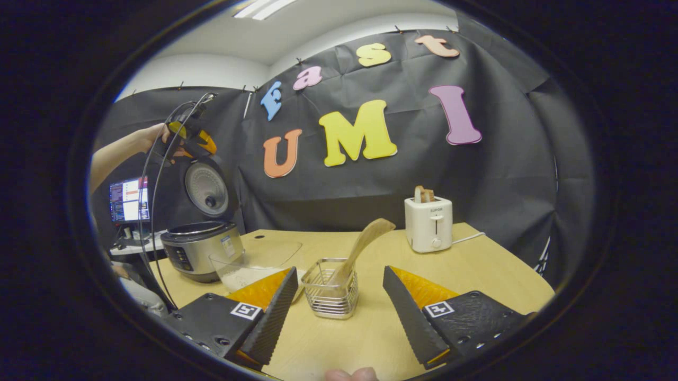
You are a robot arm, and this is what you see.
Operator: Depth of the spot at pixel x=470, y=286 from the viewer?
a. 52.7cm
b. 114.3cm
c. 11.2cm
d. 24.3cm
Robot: d
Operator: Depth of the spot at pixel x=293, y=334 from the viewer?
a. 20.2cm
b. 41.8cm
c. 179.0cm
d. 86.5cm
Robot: a
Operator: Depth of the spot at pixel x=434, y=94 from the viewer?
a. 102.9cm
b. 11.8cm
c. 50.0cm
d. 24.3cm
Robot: c
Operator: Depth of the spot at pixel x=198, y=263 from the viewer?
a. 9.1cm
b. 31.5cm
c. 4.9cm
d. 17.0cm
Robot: b
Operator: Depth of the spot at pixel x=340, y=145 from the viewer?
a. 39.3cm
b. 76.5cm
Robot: b
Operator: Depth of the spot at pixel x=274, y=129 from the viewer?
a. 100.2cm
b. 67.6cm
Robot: a
